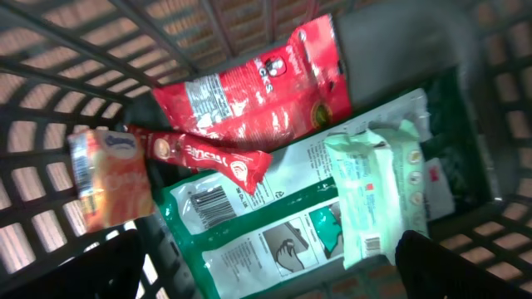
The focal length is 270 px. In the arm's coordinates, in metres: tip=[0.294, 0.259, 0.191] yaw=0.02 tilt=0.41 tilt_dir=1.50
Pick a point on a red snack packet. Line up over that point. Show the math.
Red snack packet: pixel (252, 106)
Going straight down, the gripper lands at: (260, 181)
Gap right in the picture ≈ -0.007 m
Gap up in the picture ≈ 0.063 m
Picture right, in the arm's axes = (cos(yaw), sin(yaw)) = (cos(0.02), sin(0.02)) = (1.000, 0.020)
Picture up, in the arm's axes = (-sin(yaw), cos(yaw)) = (-0.020, 1.000)
Move = gap right * picture right + gap up * picture up = -0.007 * (1.000, 0.020) + 0.063 * (-0.020, 1.000) = (-0.008, 0.063) m
Goal = tip + move = (0.294, 0.259) + (-0.008, 0.063) = (0.286, 0.322) m
Distance to move = sqrt((-0.008)^2 + 0.063^2) = 0.064 m
Already lined up (within 0.02 m)? 0.064 >= 0.02, so no
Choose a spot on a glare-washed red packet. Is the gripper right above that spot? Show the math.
Glare-washed red packet: pixel (174, 148)
Going straight down, the gripper lands at: (260, 181)
Gap right in the picture ≈ -0.073 m
Gap up in the picture ≈ 0.027 m
Picture right, in the arm's axes = (cos(yaw), sin(yaw)) = (cos(0.02), sin(0.02)) = (1.000, 0.020)
Picture up, in the arm's axes = (-sin(yaw), cos(yaw)) = (-0.020, 1.000)
Move = gap right * picture right + gap up * picture up = -0.073 * (1.000, 0.020) + 0.027 * (-0.020, 1.000) = (-0.074, 0.026) m
Goal = tip + move = (0.294, 0.259) + (-0.074, 0.026) = (0.220, 0.285) m
Distance to move = sqrt((-0.074)^2 + 0.026^2) = 0.078 m
Lined up (within 0.02 m)? 0.078 >= 0.02, so no
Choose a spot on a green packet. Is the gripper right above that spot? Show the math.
Green packet: pixel (376, 156)
Going straight down, the gripper lands at: (260, 181)
Gap right in the picture ≈ 0.093 m
Gap up in the picture ≈ 0.022 m
Picture right, in the arm's axes = (cos(yaw), sin(yaw)) = (cos(0.02), sin(0.02)) = (1.000, 0.020)
Picture up, in the arm's axes = (-sin(yaw), cos(yaw)) = (-0.020, 1.000)
Move = gap right * picture right + gap up * picture up = 0.093 * (1.000, 0.020) + 0.022 * (-0.020, 1.000) = (0.093, 0.024) m
Goal = tip + move = (0.294, 0.259) + (0.093, 0.024) = (0.387, 0.283) m
Distance to move = sqrt(0.093^2 + 0.024^2) = 0.096 m
Lined up (within 0.02 m)? 0.096 >= 0.02, so no
